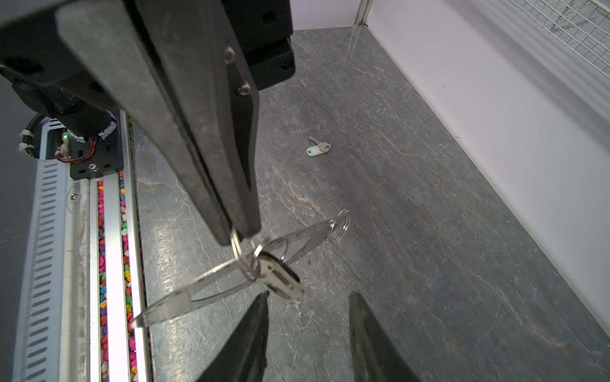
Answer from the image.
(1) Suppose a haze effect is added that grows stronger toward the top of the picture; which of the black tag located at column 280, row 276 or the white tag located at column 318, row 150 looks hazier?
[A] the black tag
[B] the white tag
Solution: B
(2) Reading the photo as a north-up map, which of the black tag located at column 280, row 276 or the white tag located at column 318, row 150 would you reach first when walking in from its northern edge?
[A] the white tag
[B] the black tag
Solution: A
